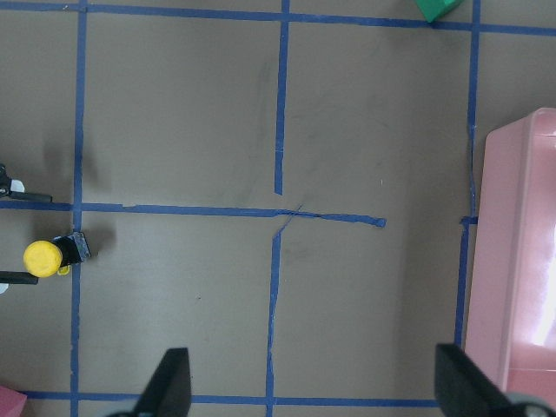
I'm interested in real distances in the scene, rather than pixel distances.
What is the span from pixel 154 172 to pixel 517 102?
1.502 feet

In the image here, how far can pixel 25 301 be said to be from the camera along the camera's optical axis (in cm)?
49.3

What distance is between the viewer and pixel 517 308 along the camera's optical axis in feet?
1.68

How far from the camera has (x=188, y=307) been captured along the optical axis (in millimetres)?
500

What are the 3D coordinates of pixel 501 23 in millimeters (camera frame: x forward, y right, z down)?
(495, 275, -231)

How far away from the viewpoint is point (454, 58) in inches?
19.51

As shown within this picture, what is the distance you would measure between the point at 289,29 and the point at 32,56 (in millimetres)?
309

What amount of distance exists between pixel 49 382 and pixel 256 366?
25.9 cm

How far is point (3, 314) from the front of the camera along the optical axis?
0.49 metres

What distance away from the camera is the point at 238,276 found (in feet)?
1.64

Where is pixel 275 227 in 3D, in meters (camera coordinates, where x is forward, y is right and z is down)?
(0.499, -0.004, 0.021)

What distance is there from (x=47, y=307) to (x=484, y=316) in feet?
1.72

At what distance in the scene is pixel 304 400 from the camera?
51.1 cm

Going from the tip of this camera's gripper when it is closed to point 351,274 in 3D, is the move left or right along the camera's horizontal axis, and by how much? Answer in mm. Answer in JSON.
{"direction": "right", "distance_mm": 78}

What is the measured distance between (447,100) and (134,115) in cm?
38.4

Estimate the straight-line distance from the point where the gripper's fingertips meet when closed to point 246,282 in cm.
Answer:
34.6

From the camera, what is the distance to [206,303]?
501mm

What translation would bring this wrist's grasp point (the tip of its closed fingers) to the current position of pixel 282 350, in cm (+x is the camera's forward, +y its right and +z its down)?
(34.6, -0.7, 11.9)

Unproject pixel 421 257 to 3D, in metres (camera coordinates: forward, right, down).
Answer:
(0.507, 0.179, 0.060)

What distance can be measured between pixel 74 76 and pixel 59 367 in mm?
357

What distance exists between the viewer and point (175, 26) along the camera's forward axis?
0.48 metres

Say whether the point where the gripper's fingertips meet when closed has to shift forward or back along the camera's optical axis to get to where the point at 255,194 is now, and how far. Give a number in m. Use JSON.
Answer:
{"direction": "forward", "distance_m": 0.335}
